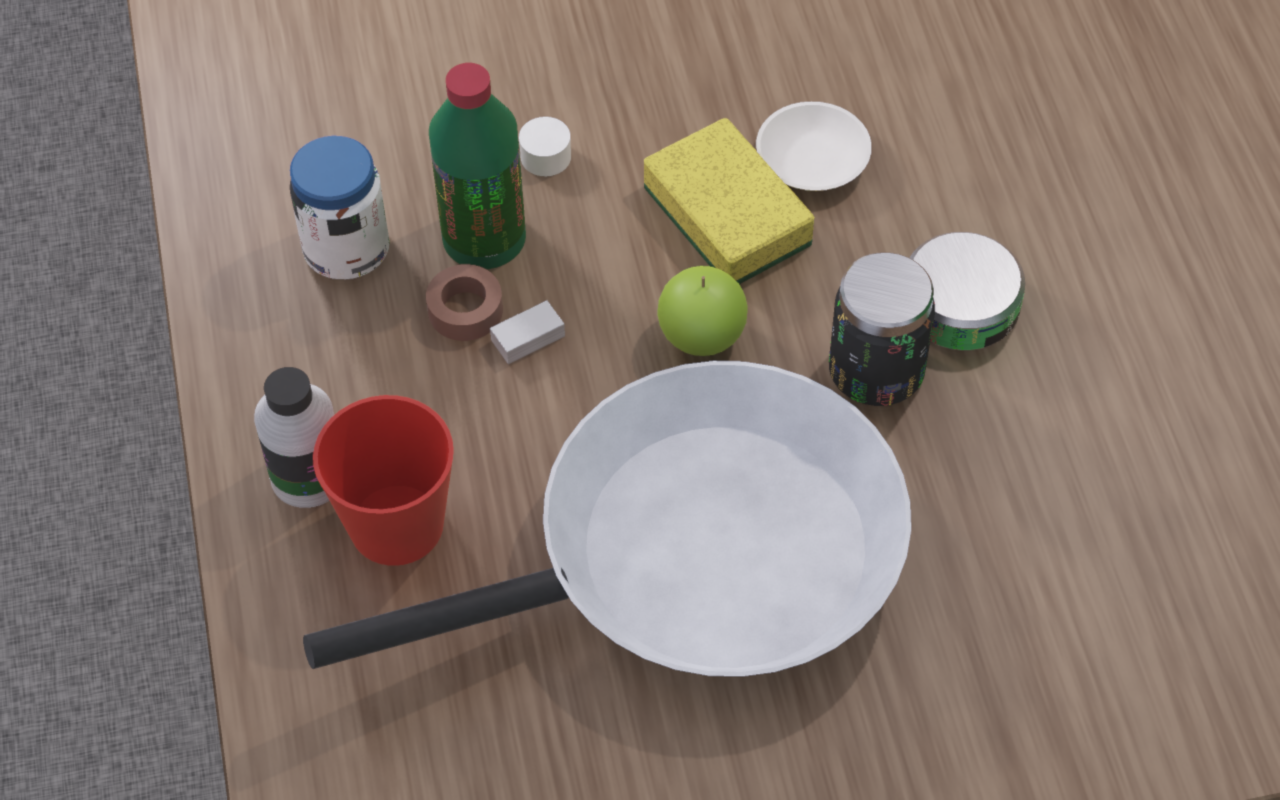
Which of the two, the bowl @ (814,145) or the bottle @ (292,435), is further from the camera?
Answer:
The bowl.
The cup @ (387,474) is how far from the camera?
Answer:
1.57 meters.
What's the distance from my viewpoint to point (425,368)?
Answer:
1.64 meters.
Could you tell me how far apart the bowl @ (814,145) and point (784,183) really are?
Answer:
0.07 meters.
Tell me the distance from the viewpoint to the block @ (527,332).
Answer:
1.64 meters.
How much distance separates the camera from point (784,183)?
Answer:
1.69 meters.
